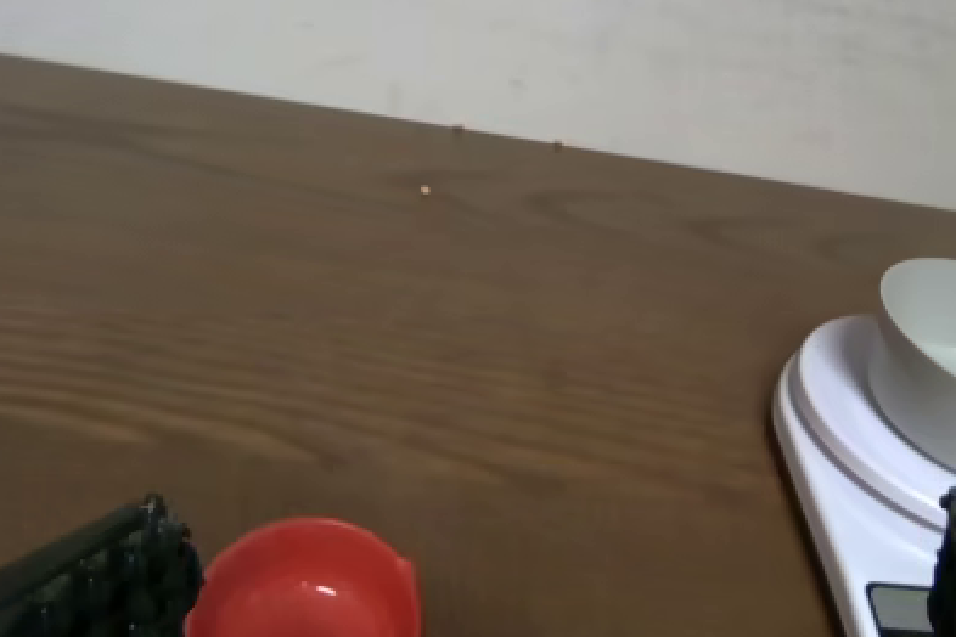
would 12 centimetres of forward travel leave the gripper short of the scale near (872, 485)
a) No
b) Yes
b
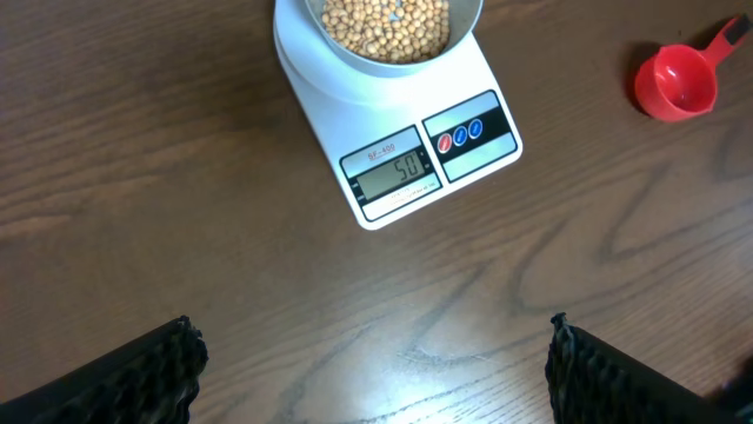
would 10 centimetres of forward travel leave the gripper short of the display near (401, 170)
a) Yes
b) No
a
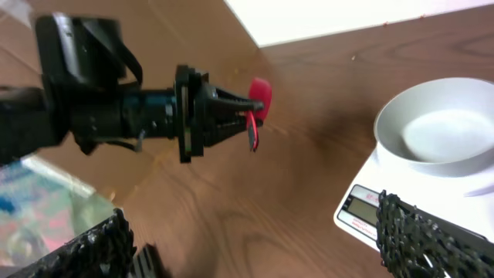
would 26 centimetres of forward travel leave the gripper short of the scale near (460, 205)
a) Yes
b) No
b
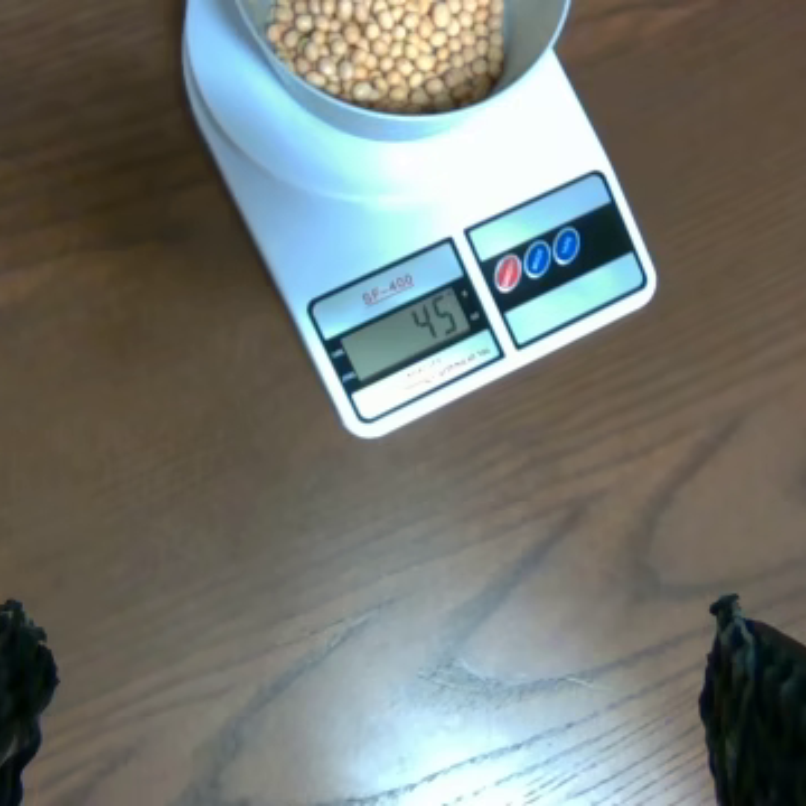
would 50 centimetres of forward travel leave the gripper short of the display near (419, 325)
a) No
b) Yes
a
